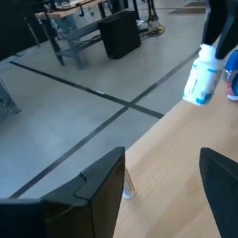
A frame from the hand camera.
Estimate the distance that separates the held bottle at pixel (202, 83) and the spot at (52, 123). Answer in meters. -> 2.32 m
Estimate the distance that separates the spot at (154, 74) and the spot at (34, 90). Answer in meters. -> 1.78 m
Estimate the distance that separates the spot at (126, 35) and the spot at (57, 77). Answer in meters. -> 1.31 m
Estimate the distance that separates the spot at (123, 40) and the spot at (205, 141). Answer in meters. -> 3.46 m
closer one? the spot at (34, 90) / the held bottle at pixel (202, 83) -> the held bottle at pixel (202, 83)
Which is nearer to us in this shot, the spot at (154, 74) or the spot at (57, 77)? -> the spot at (154, 74)
